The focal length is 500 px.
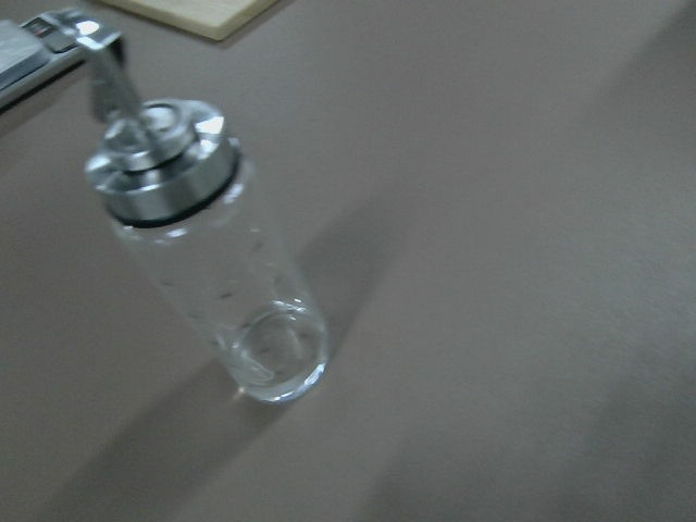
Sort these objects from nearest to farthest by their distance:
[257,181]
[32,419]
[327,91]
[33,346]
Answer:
[32,419] → [33,346] → [257,181] → [327,91]

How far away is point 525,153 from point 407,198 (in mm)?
93

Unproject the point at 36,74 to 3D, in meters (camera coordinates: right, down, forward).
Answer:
(-0.345, -0.204, 0.552)

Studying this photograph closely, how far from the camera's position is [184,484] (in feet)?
0.881

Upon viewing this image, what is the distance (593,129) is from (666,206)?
8.2cm

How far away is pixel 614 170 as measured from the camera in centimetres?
34.0

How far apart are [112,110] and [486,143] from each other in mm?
276

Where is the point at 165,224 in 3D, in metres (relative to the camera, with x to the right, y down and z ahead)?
(-0.071, -0.014, 0.196)

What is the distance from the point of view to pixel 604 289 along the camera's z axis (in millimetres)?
289

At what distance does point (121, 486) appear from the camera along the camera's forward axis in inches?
10.79

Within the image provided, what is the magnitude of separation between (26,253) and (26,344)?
92 mm

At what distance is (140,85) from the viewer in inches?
20.81

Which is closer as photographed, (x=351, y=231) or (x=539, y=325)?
(x=539, y=325)

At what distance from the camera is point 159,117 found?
187 mm

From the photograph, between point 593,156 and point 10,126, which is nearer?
point 593,156

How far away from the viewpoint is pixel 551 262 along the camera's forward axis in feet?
1.006

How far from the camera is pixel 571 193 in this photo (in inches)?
13.22

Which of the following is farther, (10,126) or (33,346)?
(10,126)

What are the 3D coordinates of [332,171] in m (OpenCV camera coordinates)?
(-0.013, -0.069, 0.392)

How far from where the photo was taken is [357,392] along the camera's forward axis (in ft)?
0.921

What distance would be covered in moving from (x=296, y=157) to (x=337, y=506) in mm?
265

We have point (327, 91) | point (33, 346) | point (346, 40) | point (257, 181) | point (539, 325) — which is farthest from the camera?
point (346, 40)

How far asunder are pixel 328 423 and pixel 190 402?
0.086m
